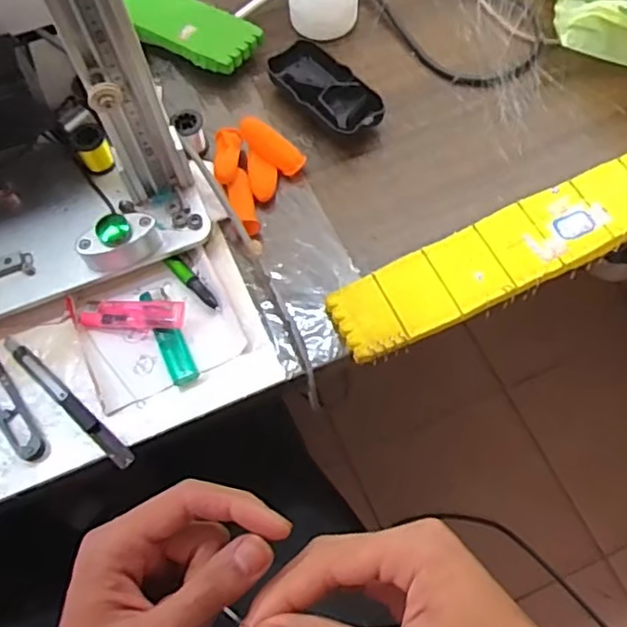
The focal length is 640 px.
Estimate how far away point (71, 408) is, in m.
0.456
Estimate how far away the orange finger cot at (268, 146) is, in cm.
52.7
